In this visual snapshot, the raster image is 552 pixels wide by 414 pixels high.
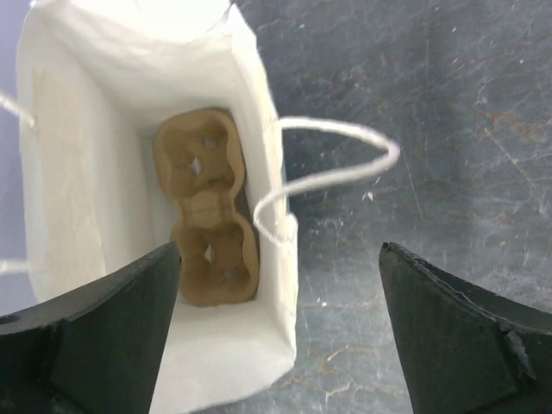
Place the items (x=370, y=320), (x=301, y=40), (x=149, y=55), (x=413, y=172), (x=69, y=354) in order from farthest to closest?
1. (x=301, y=40)
2. (x=370, y=320)
3. (x=413, y=172)
4. (x=149, y=55)
5. (x=69, y=354)

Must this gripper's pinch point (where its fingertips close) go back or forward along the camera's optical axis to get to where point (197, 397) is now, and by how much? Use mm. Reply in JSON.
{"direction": "forward", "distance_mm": 54}

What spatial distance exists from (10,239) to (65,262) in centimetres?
55.3

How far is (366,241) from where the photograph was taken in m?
0.375

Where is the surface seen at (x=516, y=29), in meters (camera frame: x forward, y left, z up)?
(0.296, -0.194, 0.143)

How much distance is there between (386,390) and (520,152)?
10.00 inches

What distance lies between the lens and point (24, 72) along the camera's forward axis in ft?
0.658

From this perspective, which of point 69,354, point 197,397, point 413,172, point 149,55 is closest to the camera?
point 69,354

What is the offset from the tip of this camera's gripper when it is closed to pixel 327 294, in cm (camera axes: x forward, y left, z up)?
(25.4, -5.5, -7.8)

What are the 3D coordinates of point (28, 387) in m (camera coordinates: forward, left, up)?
(0.063, 0.042, -0.030)

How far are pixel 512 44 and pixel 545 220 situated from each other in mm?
145

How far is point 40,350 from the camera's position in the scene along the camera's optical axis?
2.55 inches

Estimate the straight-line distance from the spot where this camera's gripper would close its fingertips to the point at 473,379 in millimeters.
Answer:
85

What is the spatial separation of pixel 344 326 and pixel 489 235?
170mm

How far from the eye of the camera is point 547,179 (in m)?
0.287

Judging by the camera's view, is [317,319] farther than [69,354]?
Yes

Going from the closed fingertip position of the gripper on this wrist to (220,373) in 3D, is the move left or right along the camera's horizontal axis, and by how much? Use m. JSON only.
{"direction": "left", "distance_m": 0.032}

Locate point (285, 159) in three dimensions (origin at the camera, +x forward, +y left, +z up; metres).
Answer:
(0.429, -0.012, 0.054)

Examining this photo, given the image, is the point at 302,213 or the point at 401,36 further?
the point at 302,213

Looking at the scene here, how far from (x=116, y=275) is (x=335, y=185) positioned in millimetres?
307

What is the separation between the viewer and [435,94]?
333mm

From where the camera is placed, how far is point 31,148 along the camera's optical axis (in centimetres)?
20.0

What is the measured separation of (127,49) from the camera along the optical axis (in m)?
0.236

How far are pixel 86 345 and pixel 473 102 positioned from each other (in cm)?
33.7

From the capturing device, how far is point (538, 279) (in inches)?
11.51

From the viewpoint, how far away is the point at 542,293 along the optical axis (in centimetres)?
29.1

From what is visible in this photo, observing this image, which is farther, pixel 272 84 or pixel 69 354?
pixel 272 84
